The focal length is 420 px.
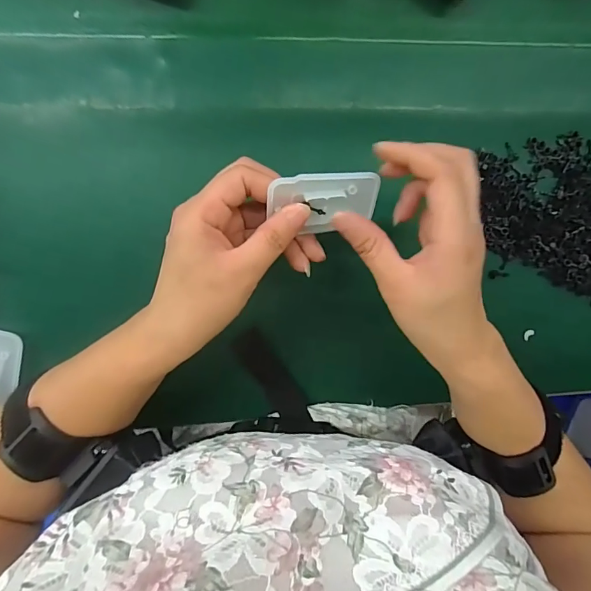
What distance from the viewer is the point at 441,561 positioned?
19.1cm

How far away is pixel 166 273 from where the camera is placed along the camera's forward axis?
0.758 feet

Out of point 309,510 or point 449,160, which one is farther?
point 449,160

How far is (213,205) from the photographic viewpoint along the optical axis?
22.8 centimetres

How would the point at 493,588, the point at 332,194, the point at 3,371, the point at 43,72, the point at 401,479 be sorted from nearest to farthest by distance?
the point at 493,588 → the point at 401,479 → the point at 332,194 → the point at 43,72 → the point at 3,371

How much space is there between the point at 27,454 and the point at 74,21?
0.293m

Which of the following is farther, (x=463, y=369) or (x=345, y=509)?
(x=463, y=369)

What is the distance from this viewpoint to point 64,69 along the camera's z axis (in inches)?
11.49

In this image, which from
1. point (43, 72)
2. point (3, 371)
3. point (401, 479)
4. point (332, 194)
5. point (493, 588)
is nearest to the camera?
point (493, 588)

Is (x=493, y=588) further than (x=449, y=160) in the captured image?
No

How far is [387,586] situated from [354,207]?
19.5 cm

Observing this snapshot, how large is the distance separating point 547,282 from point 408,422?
17.0 centimetres

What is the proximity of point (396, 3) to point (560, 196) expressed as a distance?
207 mm

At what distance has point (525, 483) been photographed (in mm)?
278

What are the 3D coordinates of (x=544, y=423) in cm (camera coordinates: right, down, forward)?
(16.5, 8.3, 27.3)

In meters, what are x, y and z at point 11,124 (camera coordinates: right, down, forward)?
(-0.201, -0.123, 0.297)

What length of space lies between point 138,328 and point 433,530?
182 millimetres

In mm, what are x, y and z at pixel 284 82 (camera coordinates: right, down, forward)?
(-7, -162, 301)

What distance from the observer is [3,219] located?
311 mm

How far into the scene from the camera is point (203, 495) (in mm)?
202

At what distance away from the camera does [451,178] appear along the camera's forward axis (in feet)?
0.721

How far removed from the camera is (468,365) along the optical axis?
9.58 inches

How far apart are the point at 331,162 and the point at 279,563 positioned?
0.864ft
